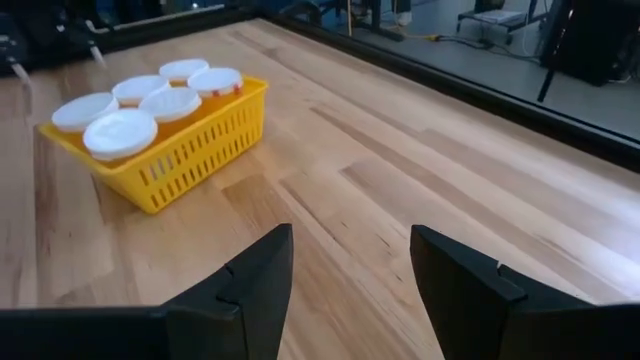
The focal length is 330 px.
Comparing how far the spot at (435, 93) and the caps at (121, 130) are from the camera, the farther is the spot at (435, 93).
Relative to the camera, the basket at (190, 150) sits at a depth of 24.9 centimetres.
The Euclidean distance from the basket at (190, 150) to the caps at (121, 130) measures 4.7 centimetres.
